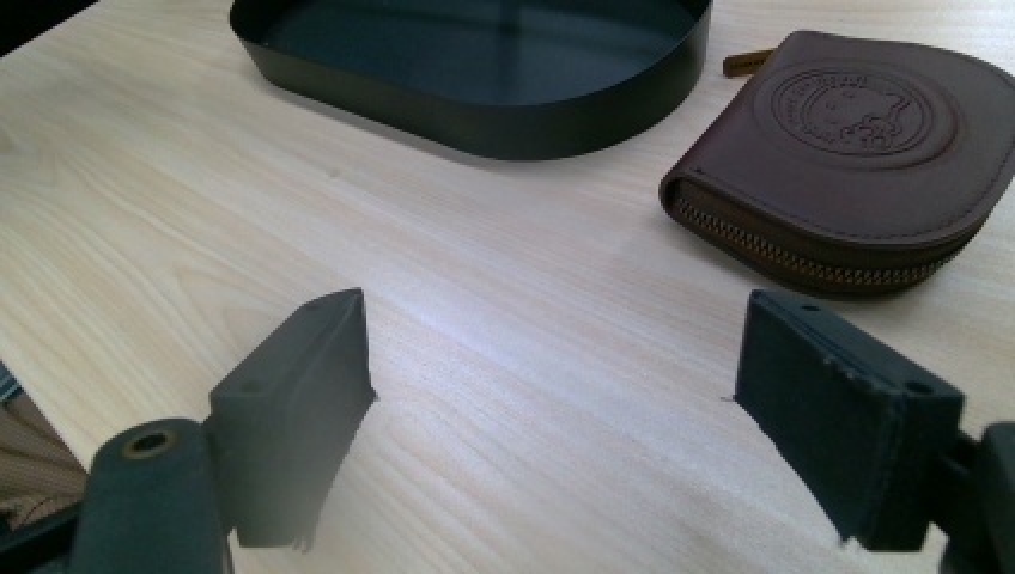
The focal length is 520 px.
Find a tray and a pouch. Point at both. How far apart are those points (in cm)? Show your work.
Tray: at (479, 72), depth: about 27.4 cm
Pouch: at (846, 163), depth: about 16.2 cm
Offset across the image: about 14.2 cm
Depth offset = 27.4 - 16.2 = 11.2 cm
Distance = sqrt(offset across the image^2 + depth offset^2) = sqrt(14.2^2 + 11.2^2) = 18.1 cm
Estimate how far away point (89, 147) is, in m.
0.31
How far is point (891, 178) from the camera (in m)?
0.16
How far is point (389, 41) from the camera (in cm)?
31.2
